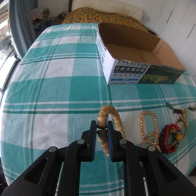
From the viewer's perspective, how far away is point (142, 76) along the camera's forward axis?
212 mm

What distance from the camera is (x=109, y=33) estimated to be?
10.70 inches

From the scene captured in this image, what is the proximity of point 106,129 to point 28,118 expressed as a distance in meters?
0.171

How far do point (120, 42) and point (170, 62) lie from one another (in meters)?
0.219

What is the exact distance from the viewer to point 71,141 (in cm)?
15.4

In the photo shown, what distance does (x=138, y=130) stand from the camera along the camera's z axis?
179 millimetres

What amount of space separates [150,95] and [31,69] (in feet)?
1.192

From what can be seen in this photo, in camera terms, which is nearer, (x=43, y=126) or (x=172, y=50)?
(x=43, y=126)

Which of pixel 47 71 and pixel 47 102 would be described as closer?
pixel 47 102

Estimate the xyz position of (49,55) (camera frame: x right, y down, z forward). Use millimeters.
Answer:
(-164, -141, 257)

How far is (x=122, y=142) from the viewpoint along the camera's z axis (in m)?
0.073

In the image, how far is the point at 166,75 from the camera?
21.3 cm

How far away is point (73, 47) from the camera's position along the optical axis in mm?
289

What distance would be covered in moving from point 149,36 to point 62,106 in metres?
0.406

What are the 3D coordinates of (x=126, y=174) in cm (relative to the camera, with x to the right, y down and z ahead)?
(1.8, 4.9, 4.3)

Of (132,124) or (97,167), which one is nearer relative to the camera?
(97,167)

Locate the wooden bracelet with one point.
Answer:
(117, 119)

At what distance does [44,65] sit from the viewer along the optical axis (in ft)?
0.771
